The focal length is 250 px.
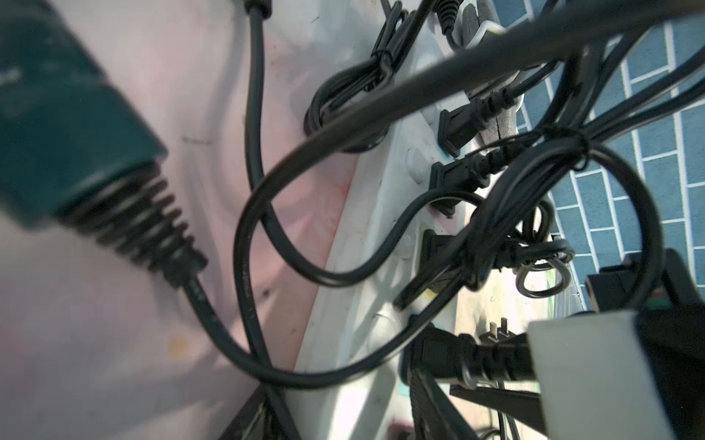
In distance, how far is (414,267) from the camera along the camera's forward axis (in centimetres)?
11.9

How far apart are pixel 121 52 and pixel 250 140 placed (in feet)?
0.14

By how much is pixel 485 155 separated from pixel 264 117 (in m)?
0.10

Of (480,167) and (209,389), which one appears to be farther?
(480,167)

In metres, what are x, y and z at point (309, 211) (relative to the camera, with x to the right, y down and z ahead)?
(-0.016, -0.009, 0.111)

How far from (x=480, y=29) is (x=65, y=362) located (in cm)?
33.7

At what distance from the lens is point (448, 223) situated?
14.4 centimetres

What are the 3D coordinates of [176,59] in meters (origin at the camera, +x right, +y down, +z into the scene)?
(-0.055, -0.053, 0.081)

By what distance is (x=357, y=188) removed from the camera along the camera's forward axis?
12.4cm

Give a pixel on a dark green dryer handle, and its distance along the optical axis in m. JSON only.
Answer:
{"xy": [57, 114], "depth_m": 0.046}

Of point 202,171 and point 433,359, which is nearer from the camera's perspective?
point 202,171

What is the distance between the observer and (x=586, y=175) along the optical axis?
0.48 meters

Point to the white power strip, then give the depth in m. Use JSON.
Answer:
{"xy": [366, 236], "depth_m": 0.107}

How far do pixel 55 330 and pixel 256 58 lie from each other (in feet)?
0.31

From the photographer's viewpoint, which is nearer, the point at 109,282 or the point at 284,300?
the point at 109,282

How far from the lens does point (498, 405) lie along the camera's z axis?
131 millimetres

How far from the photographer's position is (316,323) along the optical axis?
4.03 inches

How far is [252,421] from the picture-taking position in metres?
0.07

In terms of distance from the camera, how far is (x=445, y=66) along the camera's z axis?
0.05 meters
